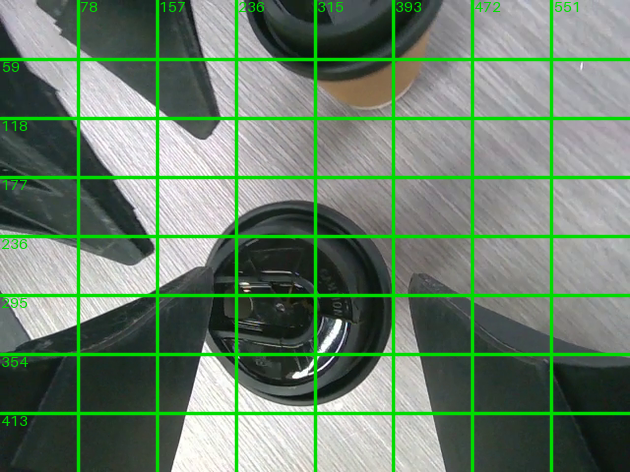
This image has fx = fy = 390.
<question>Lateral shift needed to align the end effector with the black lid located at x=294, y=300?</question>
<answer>left by 0.6 centimeters</answer>
